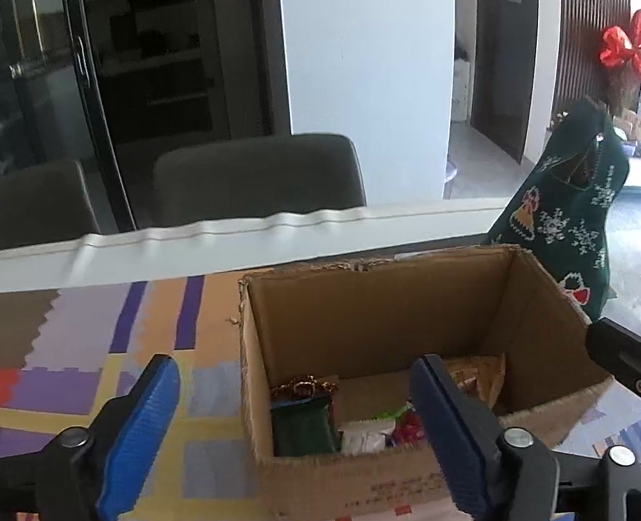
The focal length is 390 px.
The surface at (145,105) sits 2.416 metres from the camera.
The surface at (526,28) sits 2.340 metres from the camera.
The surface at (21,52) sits 1.054 metres from the camera.
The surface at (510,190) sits 2.299 metres from the camera.
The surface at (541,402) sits 0.276 metres from the camera.
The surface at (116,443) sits 0.076 metres from the camera.
